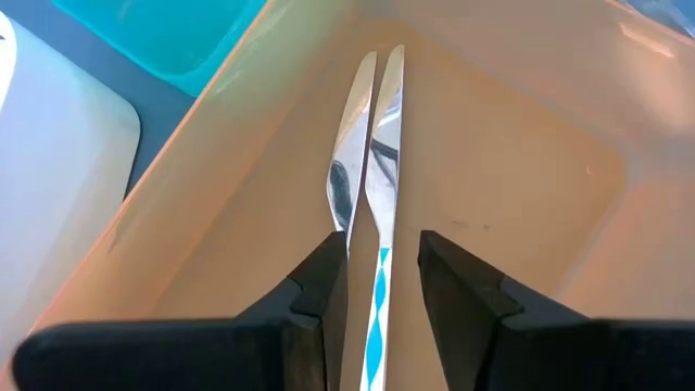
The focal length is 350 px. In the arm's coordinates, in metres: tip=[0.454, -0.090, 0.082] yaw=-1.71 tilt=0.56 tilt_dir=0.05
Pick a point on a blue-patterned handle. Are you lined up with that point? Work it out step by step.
Blue-patterned handle: pixel (378, 310)
Spot straight below the gripper: (382, 255)
Gap right in the picture ≈ -0.002 m
Gap up in the picture ≈ -0.027 m
Picture right, in the arm's axes = (cos(yaw), sin(yaw)) = (cos(-1.71), sin(-1.71)) = (-0.139, -0.990)
Picture up, in the arm's axes = (-sin(yaw), cos(yaw)) = (0.990, -0.139)
Move = gap right · picture right + gap up · picture up = -0.002 · (-0.139, -0.990) + (-0.027) · (0.990, -0.139) = (-0.026, 0.006) m
Target = tip + move = (0.454, -0.090) + (-0.026, 0.006) = (0.428, -0.084) m
Distance to move = √((-0.026)² + 0.006²) = 0.027 m
Lined up (within 0.02 m)? 0.027 ≥ 0.02, so no
